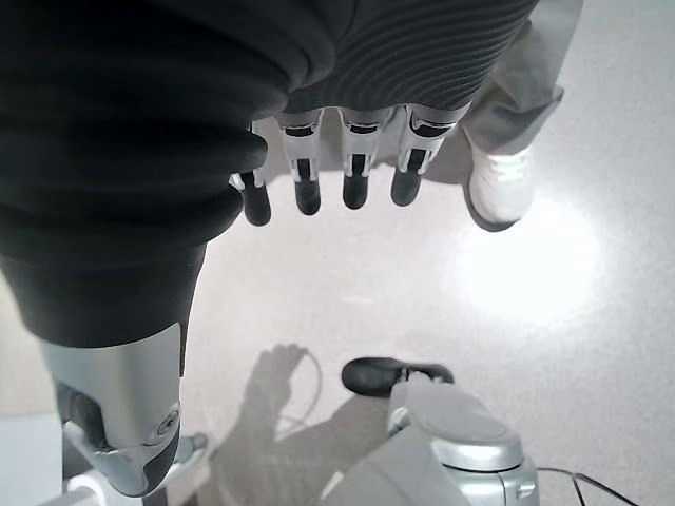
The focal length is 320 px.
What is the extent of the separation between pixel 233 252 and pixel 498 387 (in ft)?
1.702

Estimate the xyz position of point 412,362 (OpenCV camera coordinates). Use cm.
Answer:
(13.3, 17.2, 53.3)

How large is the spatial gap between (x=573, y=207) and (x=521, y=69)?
24.0 cm

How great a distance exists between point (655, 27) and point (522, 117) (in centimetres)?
31.5

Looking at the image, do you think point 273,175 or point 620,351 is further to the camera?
point 273,175

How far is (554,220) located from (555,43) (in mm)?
256

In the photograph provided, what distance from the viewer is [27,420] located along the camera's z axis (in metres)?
0.428

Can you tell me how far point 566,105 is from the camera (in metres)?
0.507

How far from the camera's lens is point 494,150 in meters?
0.471

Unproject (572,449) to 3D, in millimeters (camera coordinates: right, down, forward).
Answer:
(346, 276, 465)

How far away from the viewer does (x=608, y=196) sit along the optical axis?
479 mm

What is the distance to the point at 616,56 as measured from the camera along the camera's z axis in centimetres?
49.7

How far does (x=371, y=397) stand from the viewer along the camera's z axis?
54.9 centimetres

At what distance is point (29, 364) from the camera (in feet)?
2.366

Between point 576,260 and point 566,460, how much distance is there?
28.8cm

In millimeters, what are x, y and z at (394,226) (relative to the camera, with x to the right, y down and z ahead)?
(111, -54, 567)

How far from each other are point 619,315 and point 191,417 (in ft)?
2.414

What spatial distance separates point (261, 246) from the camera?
0.636 m

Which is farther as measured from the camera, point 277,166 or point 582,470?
point 277,166

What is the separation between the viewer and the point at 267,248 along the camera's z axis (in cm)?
63.2
